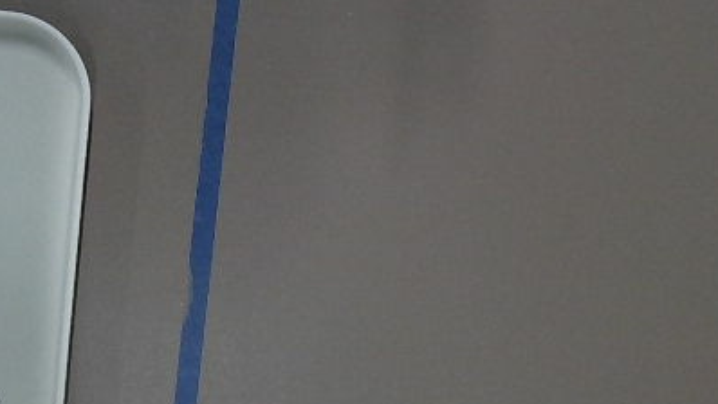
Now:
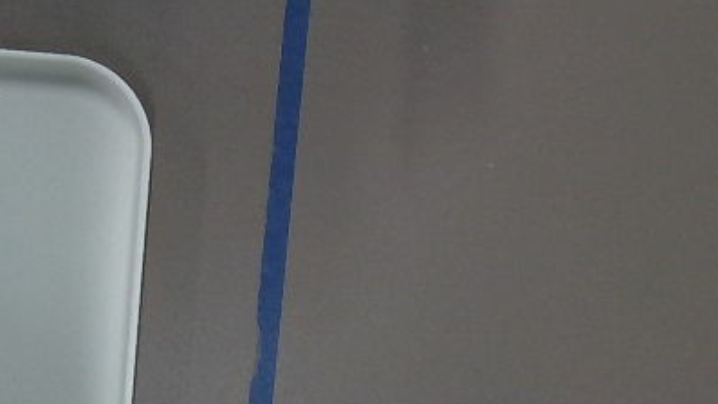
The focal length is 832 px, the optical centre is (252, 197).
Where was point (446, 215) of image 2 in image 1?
[367, 171]
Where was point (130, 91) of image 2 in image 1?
[72, 47]
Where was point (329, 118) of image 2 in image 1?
[259, 77]
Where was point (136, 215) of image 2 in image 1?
[76, 164]
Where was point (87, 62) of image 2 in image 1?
[31, 19]
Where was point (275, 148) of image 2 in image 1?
[208, 105]
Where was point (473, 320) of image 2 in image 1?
[391, 269]
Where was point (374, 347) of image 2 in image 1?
[298, 293]
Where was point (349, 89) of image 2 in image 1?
[277, 51]
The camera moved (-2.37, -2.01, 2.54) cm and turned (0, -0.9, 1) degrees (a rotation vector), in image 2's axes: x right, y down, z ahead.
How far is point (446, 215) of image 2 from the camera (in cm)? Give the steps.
Match in image 1: (367, 171)
Lens distortion: small
Without the rotation = (367, 171) rotated by (0, 0.9, -1) degrees = (380, 169)
Parallax in x = 380 − 446 = -66 px
Pixels from centre = 380 − 252 = 128 px
Depth = (focal length × move right − pixels from centre × move ahead) / parallax = (832 × (-2.37) − 128 × 2.54) / (-66) = (-1971.84 − 325.12) / (-66) = -2296.96 / (-66) = 34.8 cm
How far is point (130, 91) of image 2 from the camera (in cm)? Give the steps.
Match in image 1: (72, 47)
Lens distortion: small
Without the rotation = (72, 47) rotated by (0, 0.9, -1) degrees = (83, 51)
Parallax in x = 83 − 130 = -47 px
Pixels from centre = 83 − 252 = -169 px
Depth = (focal length × move right − pixels from centre × move ahead) / parallax = (832 × (-2.37) − (-169) × 2.54) / (-47) = (-1971.84 − (-429.26)) / (-47) = -1542.58 / (-47) = 32.8 cm
